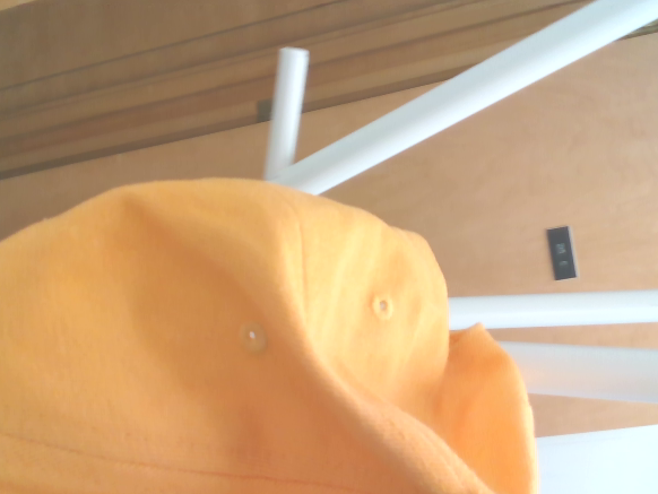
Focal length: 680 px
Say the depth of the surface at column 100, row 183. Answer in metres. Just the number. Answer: 1.756
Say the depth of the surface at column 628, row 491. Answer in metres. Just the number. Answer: 1.646
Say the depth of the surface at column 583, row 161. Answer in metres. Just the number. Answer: 1.609
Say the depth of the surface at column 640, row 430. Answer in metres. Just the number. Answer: 1.639
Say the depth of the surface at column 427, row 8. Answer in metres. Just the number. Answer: 1.553
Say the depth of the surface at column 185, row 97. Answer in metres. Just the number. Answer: 1.724
